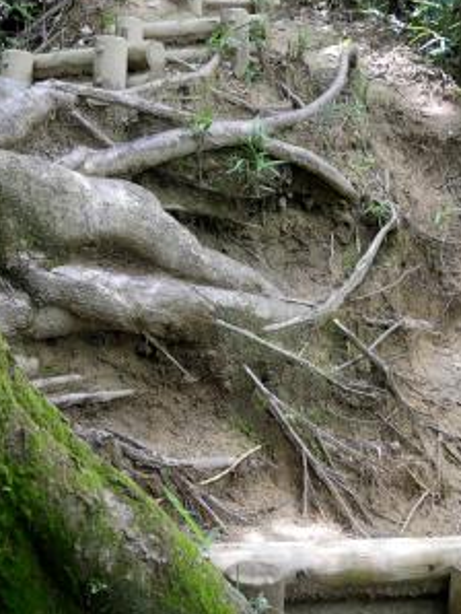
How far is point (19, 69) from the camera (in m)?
5.38
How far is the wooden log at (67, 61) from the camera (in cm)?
562.9
